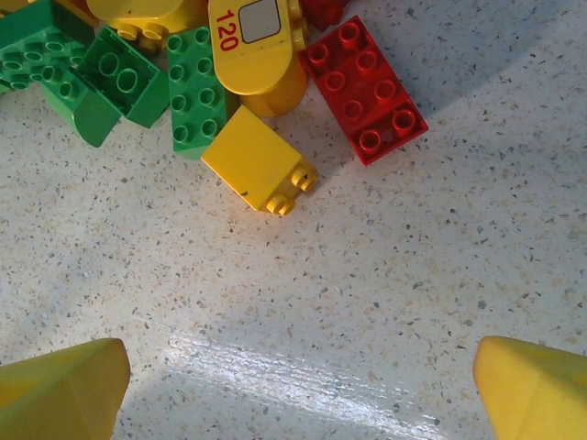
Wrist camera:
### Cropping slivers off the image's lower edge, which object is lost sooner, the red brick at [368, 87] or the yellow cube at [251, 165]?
the yellow cube

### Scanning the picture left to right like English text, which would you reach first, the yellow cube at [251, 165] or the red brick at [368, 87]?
the yellow cube

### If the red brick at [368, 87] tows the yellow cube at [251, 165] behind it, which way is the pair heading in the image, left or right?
right

